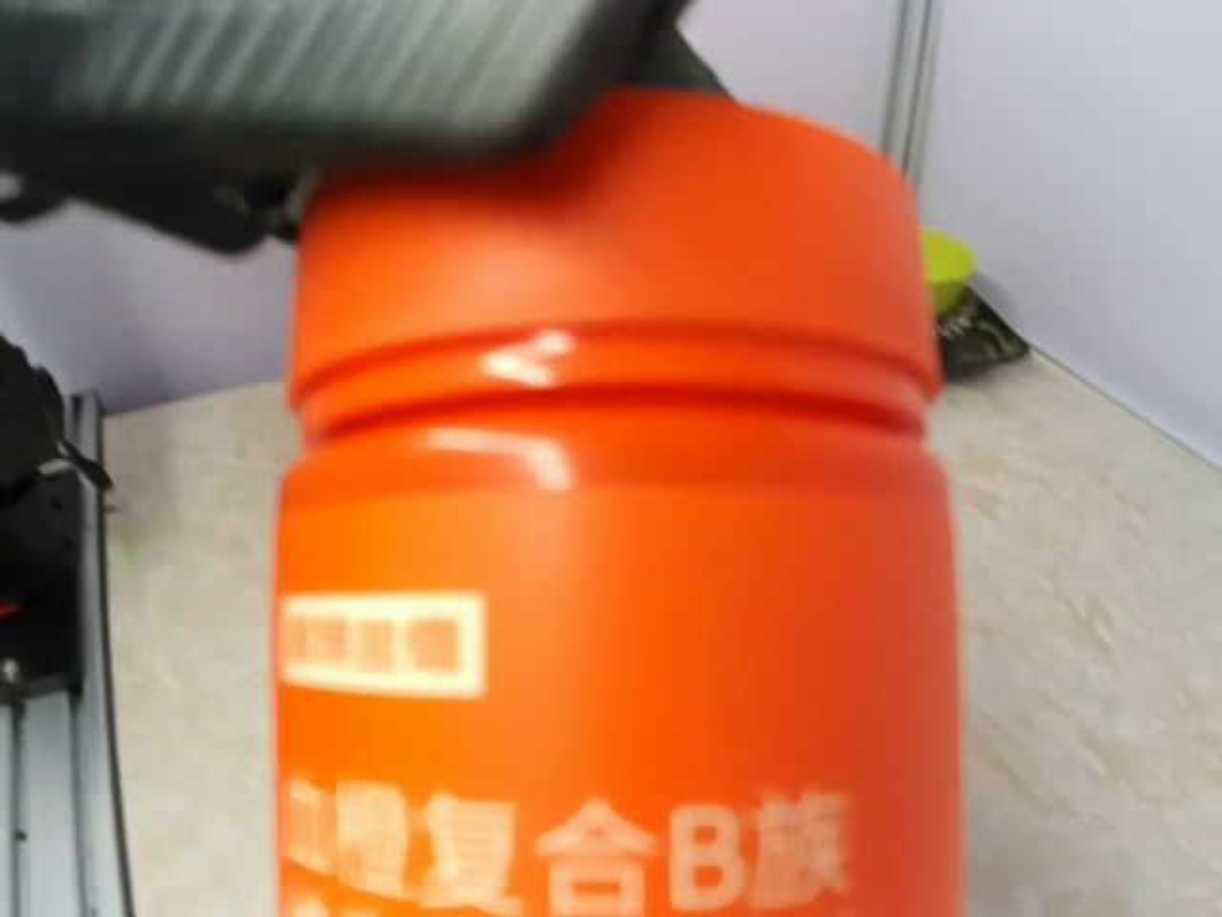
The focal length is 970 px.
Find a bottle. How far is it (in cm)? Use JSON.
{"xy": [617, 644], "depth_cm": 4.8}
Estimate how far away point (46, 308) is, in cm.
64.7
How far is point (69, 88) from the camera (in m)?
0.056
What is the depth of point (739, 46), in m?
0.784
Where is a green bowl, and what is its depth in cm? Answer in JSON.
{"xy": [948, 258], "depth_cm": 78.0}
